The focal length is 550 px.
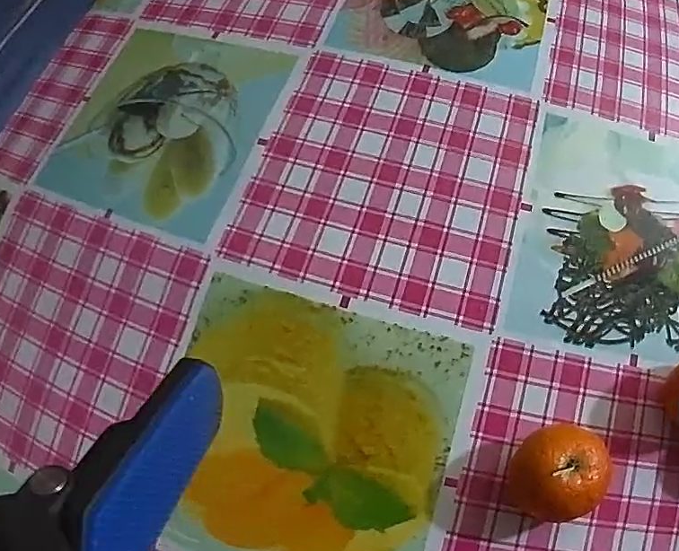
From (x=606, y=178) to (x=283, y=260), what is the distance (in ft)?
0.512

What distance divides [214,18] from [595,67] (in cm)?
22.2

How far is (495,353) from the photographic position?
21.6 cm

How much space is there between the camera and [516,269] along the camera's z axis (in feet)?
0.746

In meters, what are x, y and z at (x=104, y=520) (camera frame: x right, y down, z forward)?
(-0.037, 0.038, 0.073)

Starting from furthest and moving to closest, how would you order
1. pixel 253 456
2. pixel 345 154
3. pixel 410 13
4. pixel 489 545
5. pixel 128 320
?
1. pixel 410 13
2. pixel 345 154
3. pixel 128 320
4. pixel 253 456
5. pixel 489 545

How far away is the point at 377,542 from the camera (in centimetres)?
19.3

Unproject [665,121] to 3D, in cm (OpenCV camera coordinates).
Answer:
(17.0, -7.9, 24.5)

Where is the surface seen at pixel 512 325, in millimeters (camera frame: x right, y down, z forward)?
(70, 21, 219)

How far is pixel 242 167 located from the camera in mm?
258

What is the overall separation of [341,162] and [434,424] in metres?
0.125

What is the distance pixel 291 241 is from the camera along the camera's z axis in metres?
0.241

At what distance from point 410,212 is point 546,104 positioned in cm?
9.3

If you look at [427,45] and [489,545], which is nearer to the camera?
[489,545]

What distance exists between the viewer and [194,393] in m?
0.105

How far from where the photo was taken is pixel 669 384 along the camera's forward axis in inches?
7.37

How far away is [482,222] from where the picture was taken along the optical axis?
9.32 inches

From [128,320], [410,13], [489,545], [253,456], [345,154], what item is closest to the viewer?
[489,545]

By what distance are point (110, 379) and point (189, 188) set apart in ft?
0.315

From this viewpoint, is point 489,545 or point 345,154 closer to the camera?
point 489,545

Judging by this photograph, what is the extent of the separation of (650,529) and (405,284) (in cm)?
14.6

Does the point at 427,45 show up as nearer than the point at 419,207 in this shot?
No

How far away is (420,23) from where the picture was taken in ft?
0.917
